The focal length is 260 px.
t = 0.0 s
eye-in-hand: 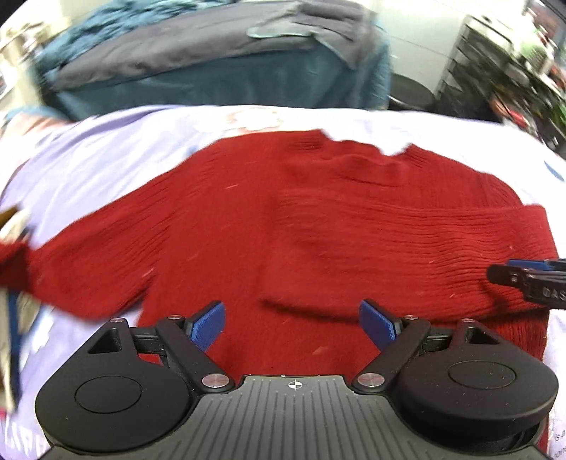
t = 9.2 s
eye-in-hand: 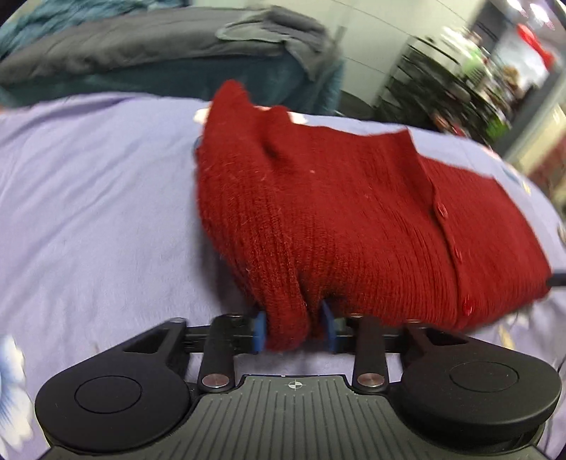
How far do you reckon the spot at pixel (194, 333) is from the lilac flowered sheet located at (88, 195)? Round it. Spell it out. twenty centimetres
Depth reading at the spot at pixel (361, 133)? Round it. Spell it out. thirty-nine centimetres
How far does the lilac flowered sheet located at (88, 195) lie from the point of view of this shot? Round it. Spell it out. nineteen centimetres
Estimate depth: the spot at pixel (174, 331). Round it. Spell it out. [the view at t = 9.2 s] nine centimetres
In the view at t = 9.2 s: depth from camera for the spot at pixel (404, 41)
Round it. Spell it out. one hundred four centimetres
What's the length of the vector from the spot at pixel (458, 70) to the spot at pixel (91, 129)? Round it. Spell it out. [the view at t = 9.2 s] one hundred twenty-eight centimetres
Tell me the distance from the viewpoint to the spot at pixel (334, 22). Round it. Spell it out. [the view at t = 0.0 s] fifty-seven centimetres
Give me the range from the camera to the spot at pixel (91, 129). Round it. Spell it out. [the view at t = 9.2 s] twenty-four centimetres
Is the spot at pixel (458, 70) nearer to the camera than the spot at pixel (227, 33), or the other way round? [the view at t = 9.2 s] the spot at pixel (227, 33)
